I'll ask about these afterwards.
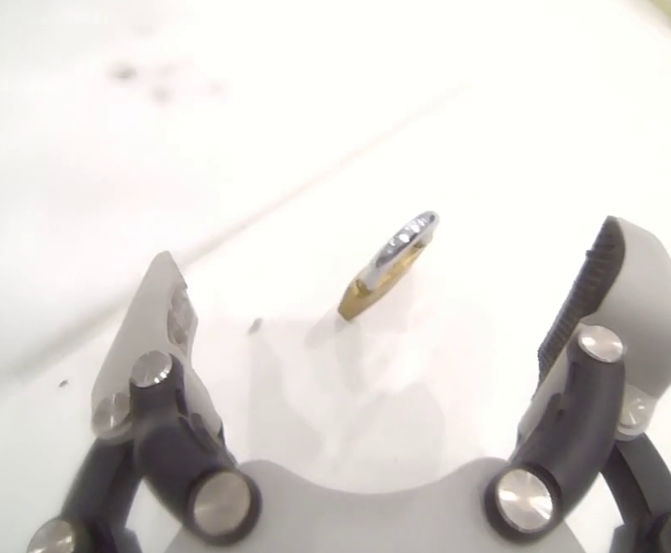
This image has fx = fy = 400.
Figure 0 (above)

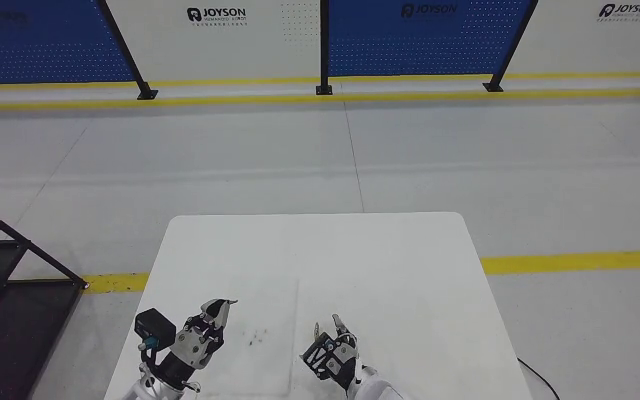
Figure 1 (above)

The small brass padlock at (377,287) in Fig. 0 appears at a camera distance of 0.152 m.
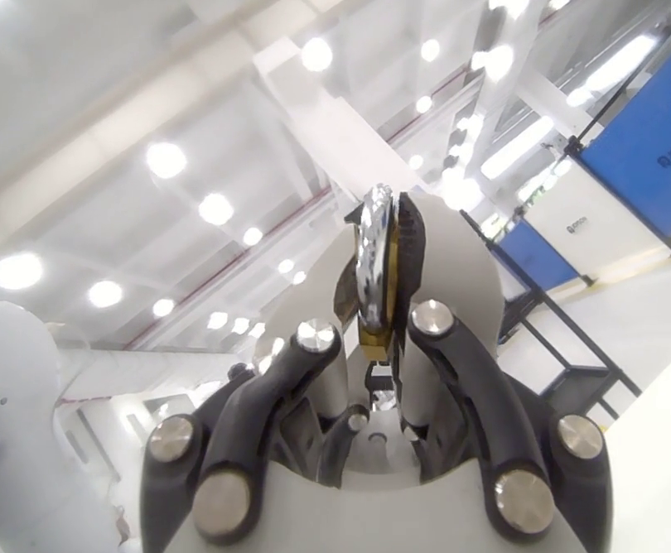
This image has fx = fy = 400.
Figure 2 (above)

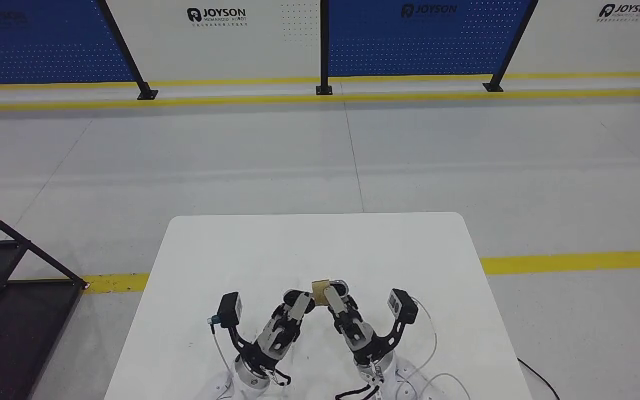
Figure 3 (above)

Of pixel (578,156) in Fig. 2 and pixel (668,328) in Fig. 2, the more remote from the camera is pixel (578,156) in Fig. 2.
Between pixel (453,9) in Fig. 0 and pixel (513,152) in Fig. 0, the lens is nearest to pixel (513,152) in Fig. 0.
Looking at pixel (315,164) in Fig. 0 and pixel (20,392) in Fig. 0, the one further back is pixel (315,164) in Fig. 0.
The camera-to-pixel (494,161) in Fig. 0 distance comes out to 0.225 m.
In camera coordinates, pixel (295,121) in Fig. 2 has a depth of 2.821 m.
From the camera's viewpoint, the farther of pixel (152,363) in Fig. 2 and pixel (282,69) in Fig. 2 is pixel (152,363) in Fig. 2.
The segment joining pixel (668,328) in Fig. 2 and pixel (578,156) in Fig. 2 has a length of 1.570 m.
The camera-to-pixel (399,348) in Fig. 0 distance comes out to 0.185 m.
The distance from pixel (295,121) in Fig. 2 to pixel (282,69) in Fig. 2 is 0.380 m.
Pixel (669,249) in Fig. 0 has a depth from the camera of 0.220 m.
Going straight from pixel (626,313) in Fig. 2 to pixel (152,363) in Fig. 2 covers 5.192 m.
